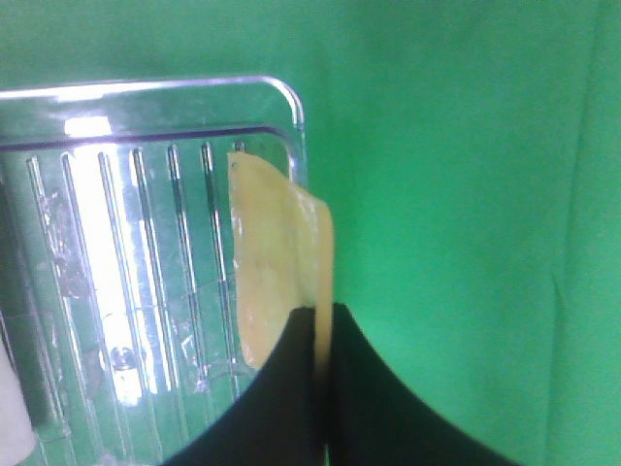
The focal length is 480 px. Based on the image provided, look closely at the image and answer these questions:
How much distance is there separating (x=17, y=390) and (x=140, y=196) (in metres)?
0.08

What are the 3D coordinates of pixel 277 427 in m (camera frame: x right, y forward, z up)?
(-0.005, 0.070, -0.030)

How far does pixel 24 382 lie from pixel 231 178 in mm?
108

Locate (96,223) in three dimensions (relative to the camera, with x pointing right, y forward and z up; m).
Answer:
(-0.074, 0.169, -0.003)

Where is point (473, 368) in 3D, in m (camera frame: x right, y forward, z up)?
(0.070, 0.209, -0.066)

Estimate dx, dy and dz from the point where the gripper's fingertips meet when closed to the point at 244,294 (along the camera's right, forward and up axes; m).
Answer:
(-0.025, 0.060, 0.002)

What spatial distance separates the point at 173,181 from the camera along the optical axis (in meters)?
0.17

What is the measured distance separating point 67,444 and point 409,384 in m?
0.14

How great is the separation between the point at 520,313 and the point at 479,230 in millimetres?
43

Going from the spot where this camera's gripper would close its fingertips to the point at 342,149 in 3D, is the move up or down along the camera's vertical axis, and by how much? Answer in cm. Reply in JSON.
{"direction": "up", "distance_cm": 5.5}

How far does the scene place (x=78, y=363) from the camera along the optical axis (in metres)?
0.18

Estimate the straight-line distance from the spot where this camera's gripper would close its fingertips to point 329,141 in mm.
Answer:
78

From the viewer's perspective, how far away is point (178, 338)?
18.5 cm

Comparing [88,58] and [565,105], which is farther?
[565,105]

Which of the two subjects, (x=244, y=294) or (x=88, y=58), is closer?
(x=88, y=58)

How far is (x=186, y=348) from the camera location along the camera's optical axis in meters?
0.19

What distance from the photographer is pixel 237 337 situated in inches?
7.39

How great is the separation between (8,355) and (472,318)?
6.98 inches

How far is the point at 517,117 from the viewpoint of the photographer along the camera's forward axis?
0.590 feet

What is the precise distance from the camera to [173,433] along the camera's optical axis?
0.20 meters

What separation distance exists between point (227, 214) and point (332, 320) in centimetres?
8.0

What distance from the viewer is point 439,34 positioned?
16.7 cm

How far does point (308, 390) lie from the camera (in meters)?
0.08

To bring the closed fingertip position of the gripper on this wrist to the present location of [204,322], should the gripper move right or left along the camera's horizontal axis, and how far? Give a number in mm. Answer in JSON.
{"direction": "left", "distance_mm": 40}

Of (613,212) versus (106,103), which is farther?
(613,212)
